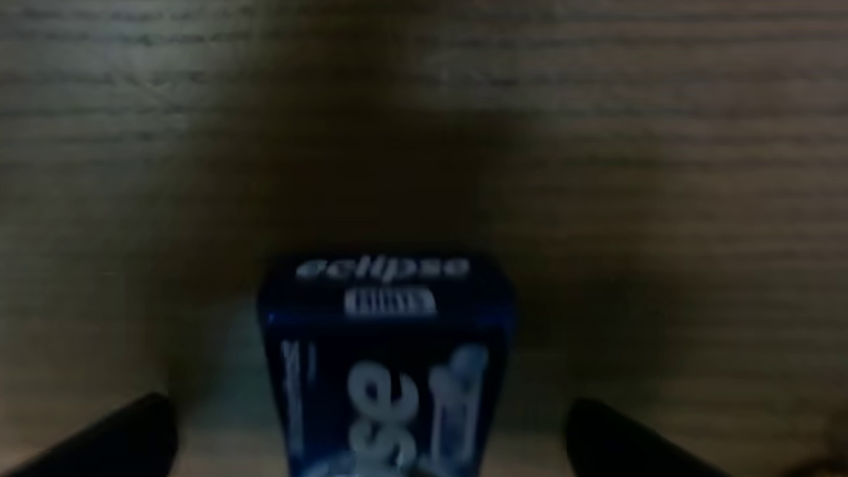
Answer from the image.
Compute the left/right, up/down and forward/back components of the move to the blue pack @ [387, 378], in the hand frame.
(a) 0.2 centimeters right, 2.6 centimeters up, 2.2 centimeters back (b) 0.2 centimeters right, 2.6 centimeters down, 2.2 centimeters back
(a)
